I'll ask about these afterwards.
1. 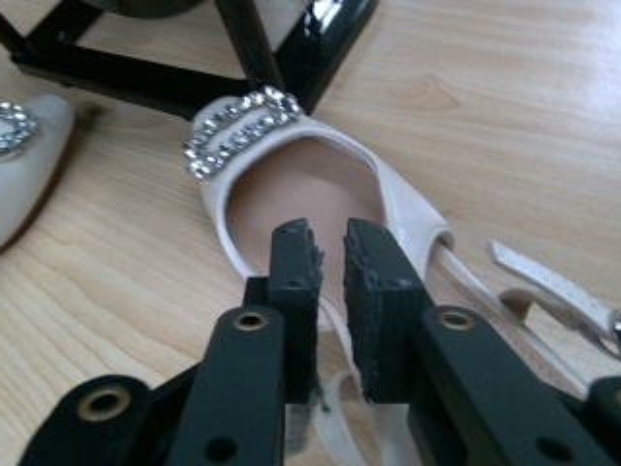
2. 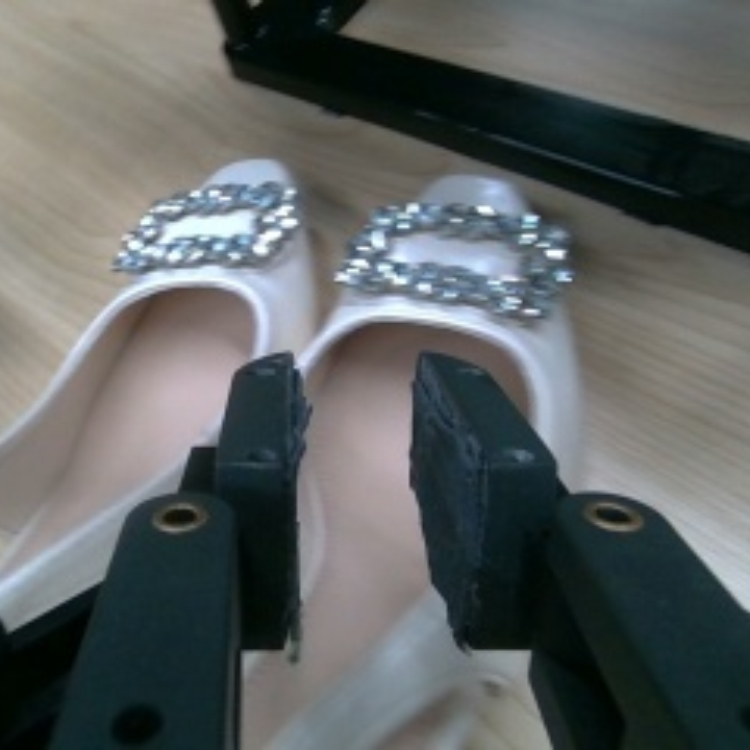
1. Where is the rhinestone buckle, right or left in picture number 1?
left
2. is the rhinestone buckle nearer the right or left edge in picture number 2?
right
